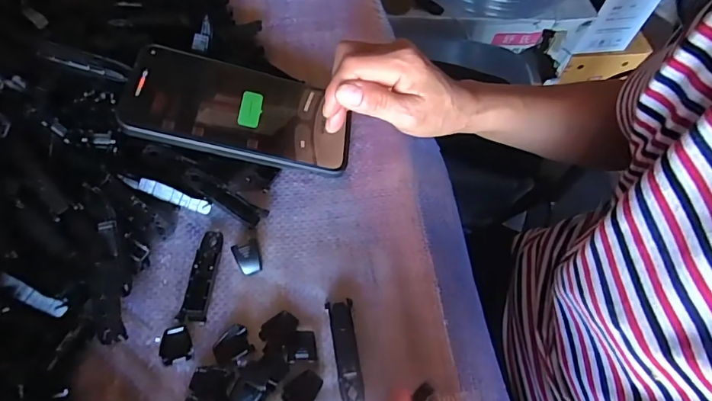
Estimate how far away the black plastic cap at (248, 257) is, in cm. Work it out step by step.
Edge pixels: (243, 243), (254, 274)
Real span across the view ≈ 2.2 cm
Span in pixels = √((254 − 243)² + (274 − 243)²) = 33 px
Focal length ≈ 440 px
Depth = focal length × real span ÷ span in pixels = 440 × 2.2 ÷ 33 = 29.3 cm
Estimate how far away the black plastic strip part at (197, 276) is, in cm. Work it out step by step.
Edge pixels: (218, 231), (189, 321)
Real span across the view ≈ 6.4 cm
Span in pixels = √((218 − 189)² + (321 − 231)²) = 95 px
Depth = focal length × real span ÷ span in pixels = 440 × 6.4 ÷ 95 = 29.6 cm
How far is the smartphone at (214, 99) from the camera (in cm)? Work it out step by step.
Edge pixels: (125, 85), (349, 142)
Real span across the view ≈ 17.5 cm
Span in pixels = √((349 − 125)² + (142 − 85)²) = 231 px
Depth = focal length × real span ÷ span in pixels = 440 × 17.5 ÷ 231 = 33.3 cm
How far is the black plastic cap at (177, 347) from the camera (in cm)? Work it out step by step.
Edge pixels: (171, 327), (171, 364)
Real span across the view ≈ 2.4 cm
Span in pixels = 364 − 327 = 37 px
Depth = focal length × real span ÷ span in pixels = 440 × 2.4 ÷ 37 = 28.5 cm
